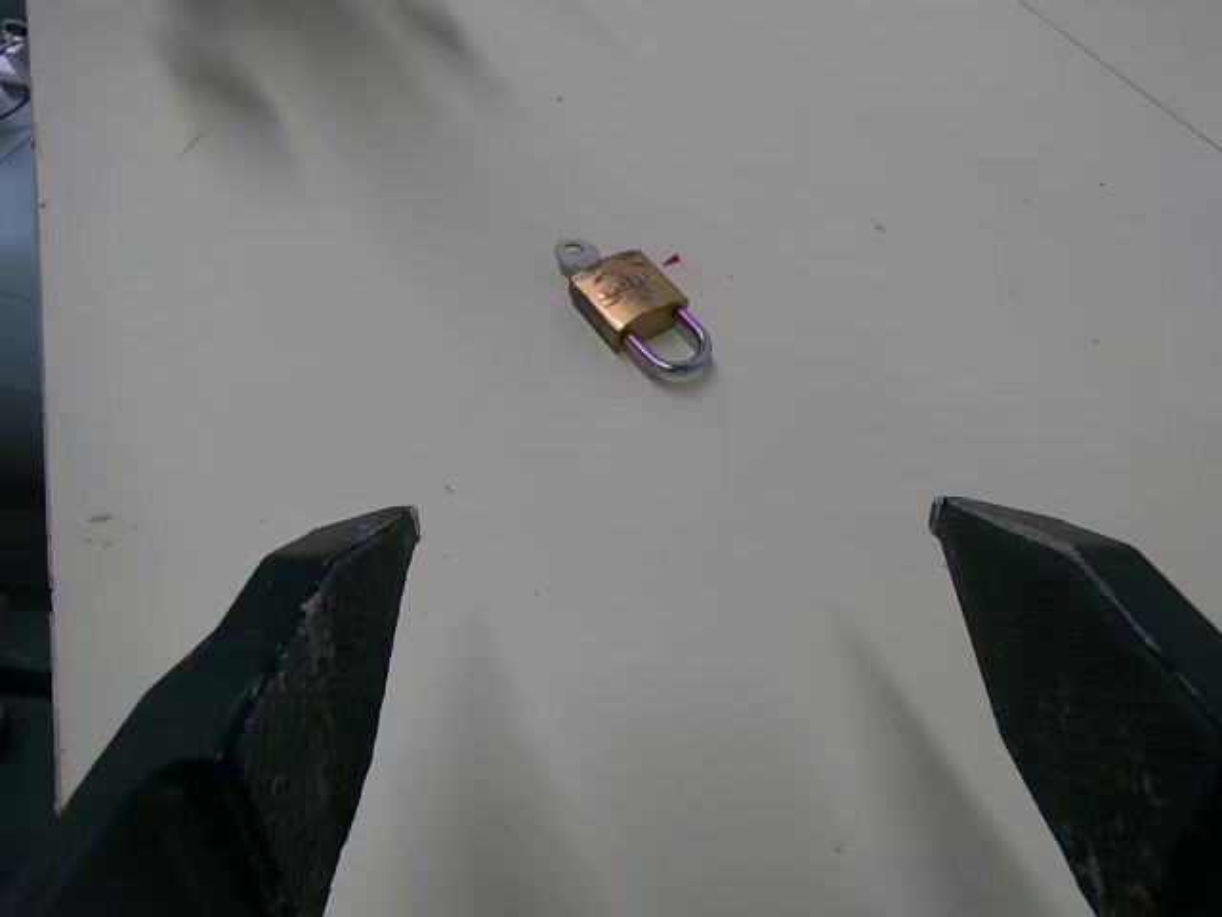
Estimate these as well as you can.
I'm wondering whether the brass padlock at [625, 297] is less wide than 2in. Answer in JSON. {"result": true}
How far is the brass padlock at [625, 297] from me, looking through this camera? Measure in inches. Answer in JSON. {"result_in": 7.7}
